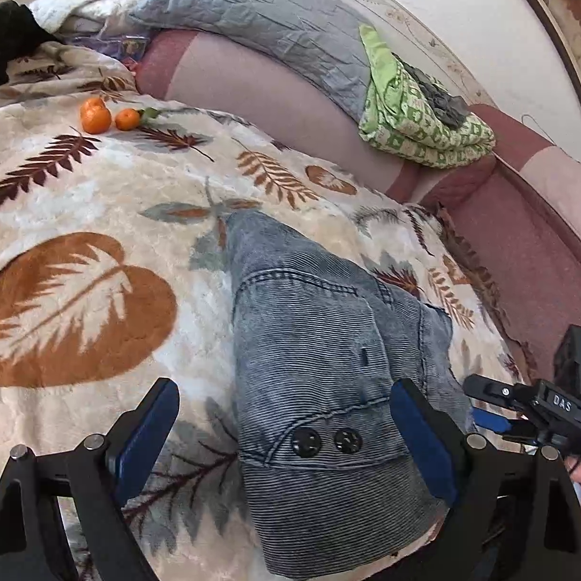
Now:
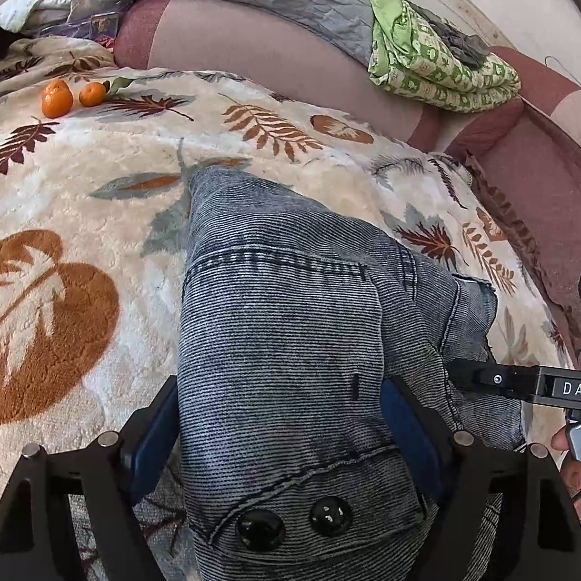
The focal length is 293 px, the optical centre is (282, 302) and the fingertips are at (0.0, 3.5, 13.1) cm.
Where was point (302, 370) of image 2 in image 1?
[324, 347]
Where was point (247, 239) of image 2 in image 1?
[285, 265]
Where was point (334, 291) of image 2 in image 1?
[340, 301]
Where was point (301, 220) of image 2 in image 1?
[315, 257]
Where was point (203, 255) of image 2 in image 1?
[255, 272]
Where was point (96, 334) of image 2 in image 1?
[161, 322]
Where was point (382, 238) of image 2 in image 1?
[364, 274]
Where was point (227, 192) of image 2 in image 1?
[265, 231]
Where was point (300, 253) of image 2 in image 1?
[316, 277]
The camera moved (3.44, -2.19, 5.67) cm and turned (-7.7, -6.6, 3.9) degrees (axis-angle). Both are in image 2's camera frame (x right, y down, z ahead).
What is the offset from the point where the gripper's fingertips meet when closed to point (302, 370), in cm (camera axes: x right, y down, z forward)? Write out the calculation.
Match in image 1: (324, 347)
Lens distortion: small
Without the rotation = (324, 347) rotated by (7.7, 6.6, -3.9) degrees = (360, 304)
Shift in y = 304 - 370 = -66 px
Pixels from centre = 304 - 302 = 2 px
Depth = (focal length · move down - pixels from centre · move ahead) / shift = (293 · (-2.19) - 2 · 5.67) / (-66) = (-641.67 - 11.34) / (-66) = -653.01 / (-66) = 9.9 cm
Right of the camera = (x - centre x) · depth / focal length = (302 - 282) · 9.9 / 293 = 0.7 cm
Down from the camera = (y - centre y) · depth / focal length = (370 - 302) · 9.9 / 293 = 2.3 cm
From the fingertips = (right, down, depth) - fingertips = (0.7, 2.3, 9.9) - (0.0, 3.5, 13.1) = (0.7, -1.2, -3.2) cm
If I closed now, would that point be between the fingertips? no
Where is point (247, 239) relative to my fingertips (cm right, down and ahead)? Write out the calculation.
Match in image 1: (285, 265)
Lens distortion: small
Without the rotation = (285, 265) rotated by (7.7, 6.6, -3.9) degrees = (316, 222)
Shift in x = 316 - 247 = 69 px
Pixels from centre = 316 - 282 = 34 px
Depth = (focal length · move right - pixels from centre · move ahead) / shift = (293 · 3.44 - 34 · 5.67) / 69 = (1007.92 - 192.78) / 69 = 815.14 / 69 = 11.8 cm
Right of the camera = (x - centre x) · depth / focal length = (247 - 282) · 11.8 / 293 = -1.4 cm
Down from the camera = (y - centre y) · depth / focal length = (239 - 302) · 11.8 / 293 = -2.5 cm
From the fingertips = (right, down, depth) - fingertips = (-1.4, -2.5, 11.8) - (0.0, 3.5, 13.1) = (-1.4, -6.0, -1.3) cm
If I closed now, would that point be between the fingertips? no
